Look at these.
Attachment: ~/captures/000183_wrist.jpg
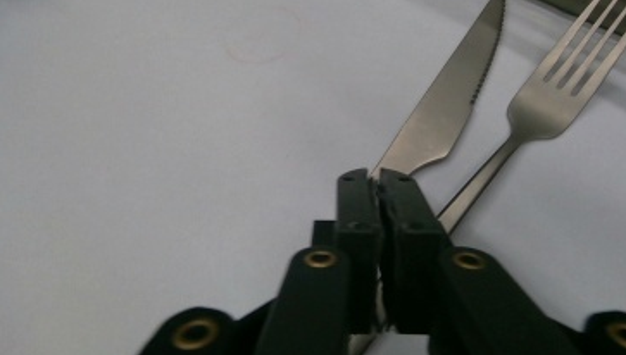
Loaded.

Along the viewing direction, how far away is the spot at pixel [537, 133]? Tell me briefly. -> About 136 mm from the camera.
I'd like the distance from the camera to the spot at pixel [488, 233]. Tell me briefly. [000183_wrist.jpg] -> I'd say 125 mm.
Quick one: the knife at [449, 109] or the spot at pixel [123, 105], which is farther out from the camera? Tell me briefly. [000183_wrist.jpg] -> The spot at pixel [123, 105] is further.
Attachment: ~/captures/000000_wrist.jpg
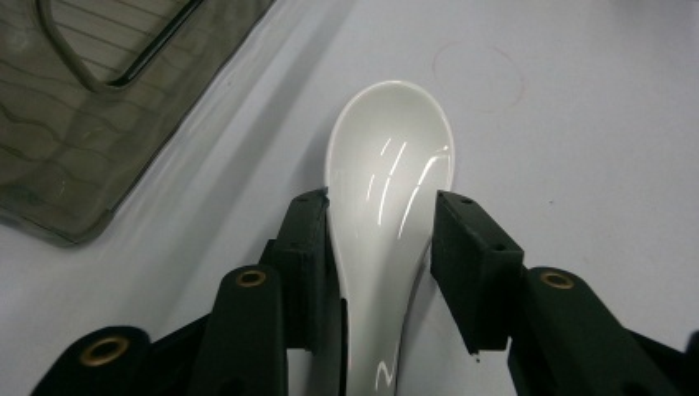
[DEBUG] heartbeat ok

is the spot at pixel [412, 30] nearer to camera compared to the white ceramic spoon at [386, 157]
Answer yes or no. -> no
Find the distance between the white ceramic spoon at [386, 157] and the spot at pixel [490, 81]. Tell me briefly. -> Roughly 74 mm in a straight line.
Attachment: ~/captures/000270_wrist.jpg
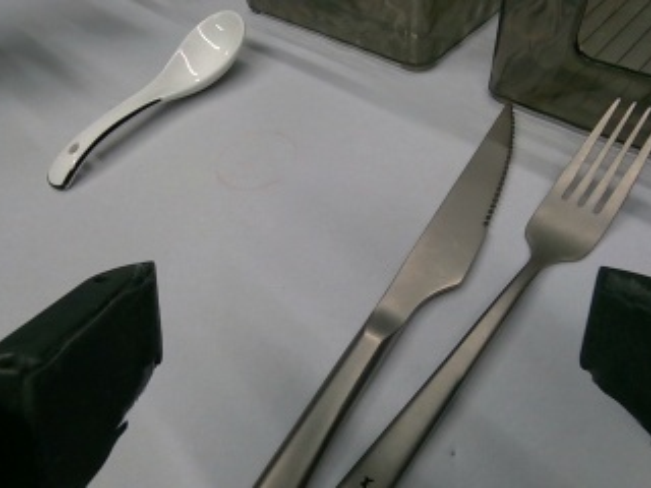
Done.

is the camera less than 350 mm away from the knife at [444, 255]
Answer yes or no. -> yes
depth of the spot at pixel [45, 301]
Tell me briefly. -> It's roughly 176 mm from the lens.
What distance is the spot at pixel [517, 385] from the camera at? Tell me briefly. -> The camera is 129 mm from the spot at pixel [517, 385].
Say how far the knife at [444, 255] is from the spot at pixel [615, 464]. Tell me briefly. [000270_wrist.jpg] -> I'd say 76 mm.
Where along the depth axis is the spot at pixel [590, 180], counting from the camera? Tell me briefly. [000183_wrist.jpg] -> Around 126 mm.
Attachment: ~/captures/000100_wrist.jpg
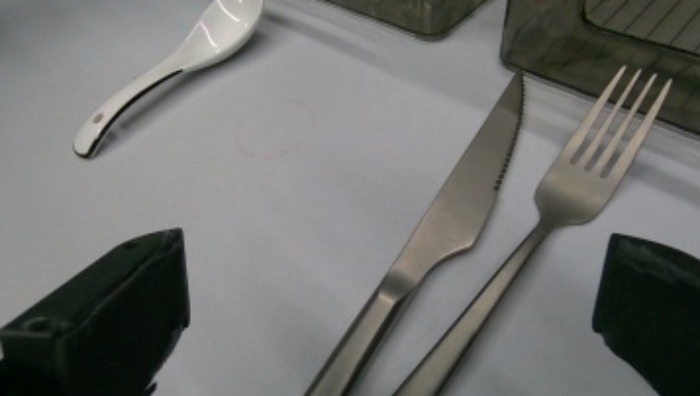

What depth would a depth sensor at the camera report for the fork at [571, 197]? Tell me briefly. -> 155 mm or so.
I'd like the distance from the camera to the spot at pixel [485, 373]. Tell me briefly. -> Estimated at 125 mm.
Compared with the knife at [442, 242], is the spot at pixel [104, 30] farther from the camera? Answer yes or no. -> yes
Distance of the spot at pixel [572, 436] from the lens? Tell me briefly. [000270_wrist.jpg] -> About 119 mm from the camera.
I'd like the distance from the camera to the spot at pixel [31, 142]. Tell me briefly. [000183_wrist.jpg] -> Approximately 179 mm.
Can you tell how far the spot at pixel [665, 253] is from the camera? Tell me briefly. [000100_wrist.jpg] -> Roughly 71 mm.
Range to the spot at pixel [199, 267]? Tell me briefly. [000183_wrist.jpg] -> I'd say 138 mm.
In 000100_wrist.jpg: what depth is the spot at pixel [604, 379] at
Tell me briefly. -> Maybe 119 mm.
